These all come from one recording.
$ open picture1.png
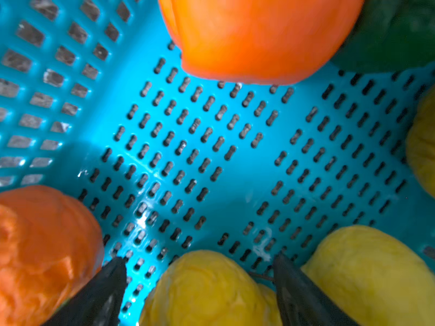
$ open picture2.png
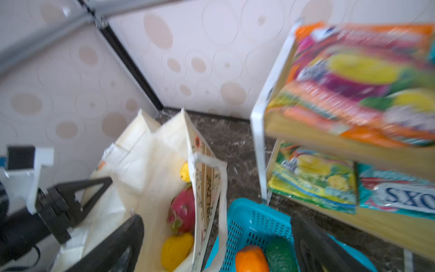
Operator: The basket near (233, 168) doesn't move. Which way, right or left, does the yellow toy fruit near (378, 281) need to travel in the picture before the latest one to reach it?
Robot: Left
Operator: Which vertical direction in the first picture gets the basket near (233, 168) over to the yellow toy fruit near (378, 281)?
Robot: Down
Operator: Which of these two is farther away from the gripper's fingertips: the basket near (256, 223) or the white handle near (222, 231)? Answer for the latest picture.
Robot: The basket
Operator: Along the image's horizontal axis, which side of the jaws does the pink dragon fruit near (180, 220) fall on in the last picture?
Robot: Left
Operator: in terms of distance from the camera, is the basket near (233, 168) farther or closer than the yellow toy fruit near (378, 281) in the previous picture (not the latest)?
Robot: Farther
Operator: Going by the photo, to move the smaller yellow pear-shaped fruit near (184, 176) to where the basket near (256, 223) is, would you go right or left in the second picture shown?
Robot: Right
